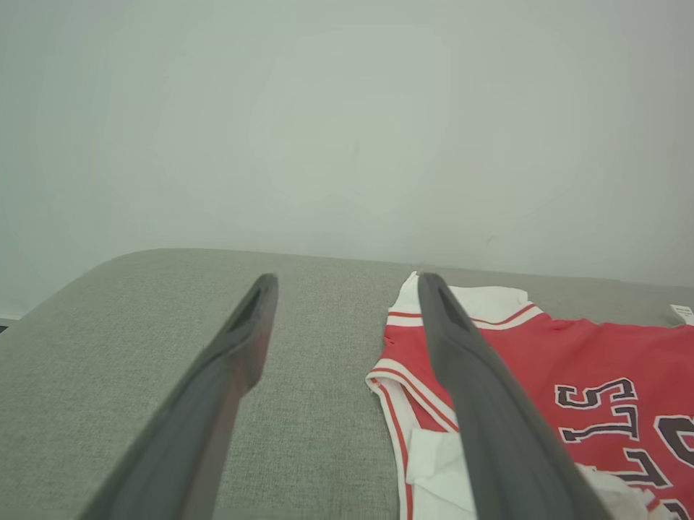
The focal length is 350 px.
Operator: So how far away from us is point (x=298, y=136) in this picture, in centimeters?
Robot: 59.6 centimeters
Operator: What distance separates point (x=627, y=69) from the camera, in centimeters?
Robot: 55.6 centimeters
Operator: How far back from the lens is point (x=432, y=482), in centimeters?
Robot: 19.6 centimeters
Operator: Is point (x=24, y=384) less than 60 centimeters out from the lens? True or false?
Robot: True
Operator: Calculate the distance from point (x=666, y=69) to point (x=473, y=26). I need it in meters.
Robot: 0.328 meters
